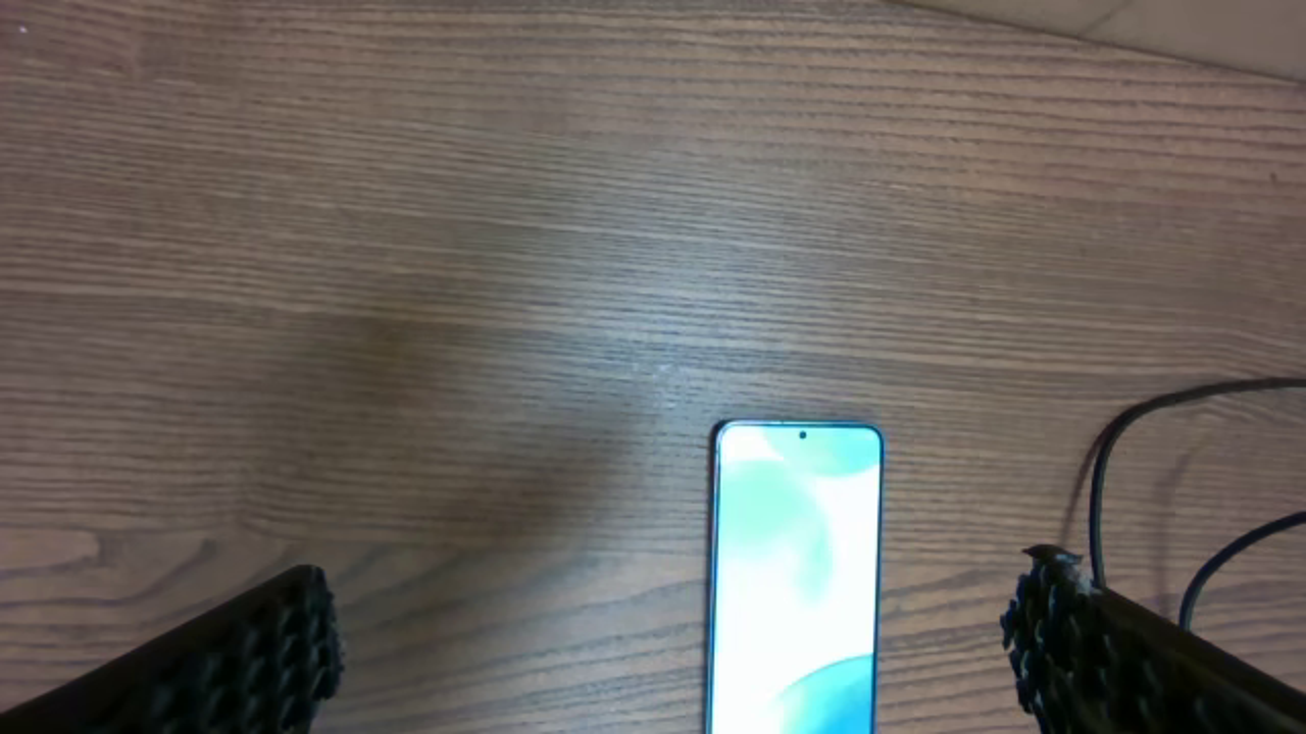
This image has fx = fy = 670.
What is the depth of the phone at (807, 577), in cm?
29.7
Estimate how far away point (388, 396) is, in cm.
26.1
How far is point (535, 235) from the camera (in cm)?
27.0
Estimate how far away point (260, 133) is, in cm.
25.2
